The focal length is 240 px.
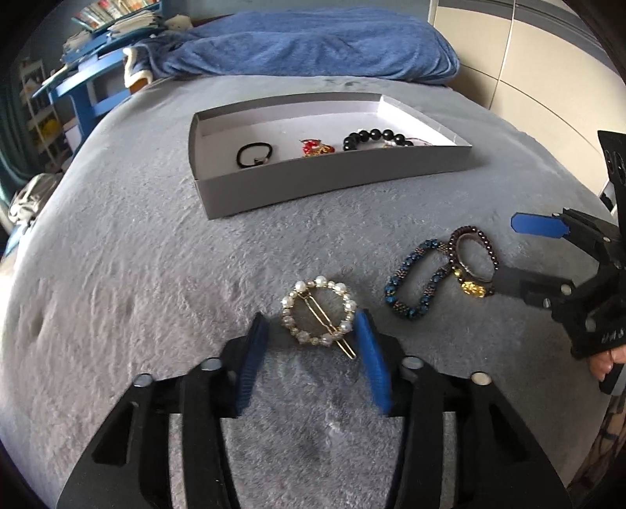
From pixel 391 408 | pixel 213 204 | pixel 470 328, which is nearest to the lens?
pixel 391 408

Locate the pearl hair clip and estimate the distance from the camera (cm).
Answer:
(319, 313), 12.7 cm

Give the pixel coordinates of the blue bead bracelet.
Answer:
[415, 284]

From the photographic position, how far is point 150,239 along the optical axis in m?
0.153

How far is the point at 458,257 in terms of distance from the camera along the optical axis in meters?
0.150

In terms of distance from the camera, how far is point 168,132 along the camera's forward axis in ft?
0.933

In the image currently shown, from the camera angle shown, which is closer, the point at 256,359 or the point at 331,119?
the point at 256,359

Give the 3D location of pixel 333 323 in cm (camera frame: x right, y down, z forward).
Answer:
(1.1, 3.4, 12.4)

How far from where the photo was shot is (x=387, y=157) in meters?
0.182

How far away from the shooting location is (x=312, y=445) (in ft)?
0.273

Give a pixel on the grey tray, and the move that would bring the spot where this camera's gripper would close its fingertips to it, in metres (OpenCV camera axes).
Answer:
(332, 185), offset (0.015, -0.093, 0.056)

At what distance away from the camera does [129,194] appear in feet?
0.608

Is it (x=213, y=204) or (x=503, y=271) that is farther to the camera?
(x=213, y=204)

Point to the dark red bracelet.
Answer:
(475, 255)

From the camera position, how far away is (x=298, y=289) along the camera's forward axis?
0.133m

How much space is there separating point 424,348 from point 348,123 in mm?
300

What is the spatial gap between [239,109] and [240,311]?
0.885 feet

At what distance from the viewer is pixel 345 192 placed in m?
0.194

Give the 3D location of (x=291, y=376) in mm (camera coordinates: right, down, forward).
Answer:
(-10, 56, 104)

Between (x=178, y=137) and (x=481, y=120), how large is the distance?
0.763 m
